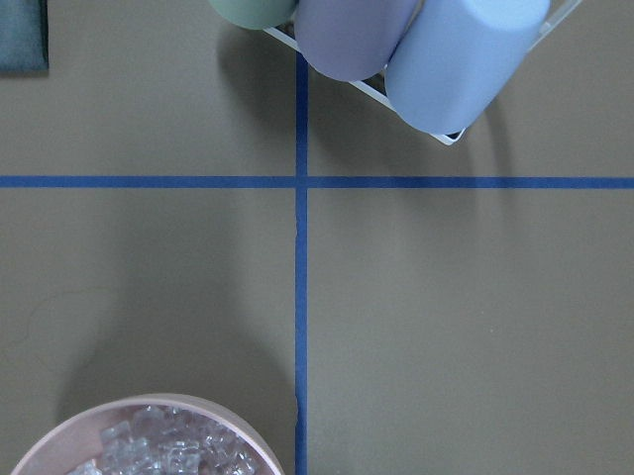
What's the 3D distance point (272, 424) to point (345, 263), in millimeters? Number only. Answer: 148
How far from the camera would you say point (49, 367) is, in millimeters? Number only. Answer: 382
Determine whether point (345, 263) or point (52, 433) is closer to the camera. Answer: point (52, 433)
Is point (577, 16) at less than 300 millimeters from the camera? Return a boolean. Answer: false
